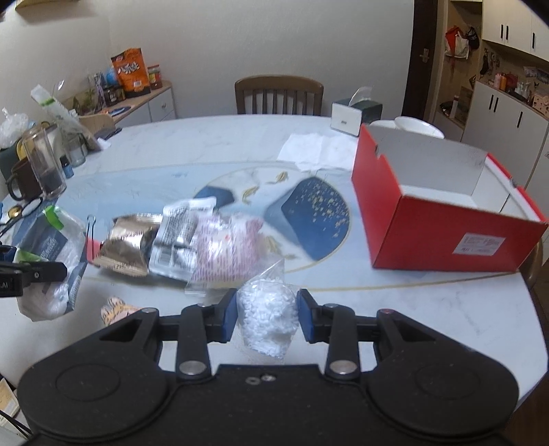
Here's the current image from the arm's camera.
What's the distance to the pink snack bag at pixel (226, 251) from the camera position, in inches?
9.3 in
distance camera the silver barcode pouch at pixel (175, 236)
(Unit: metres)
0.273 m
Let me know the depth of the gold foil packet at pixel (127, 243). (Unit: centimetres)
27.4 cm
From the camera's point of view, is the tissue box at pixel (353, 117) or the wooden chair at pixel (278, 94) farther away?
the wooden chair
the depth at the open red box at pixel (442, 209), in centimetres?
21.3 cm
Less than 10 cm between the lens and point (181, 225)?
no
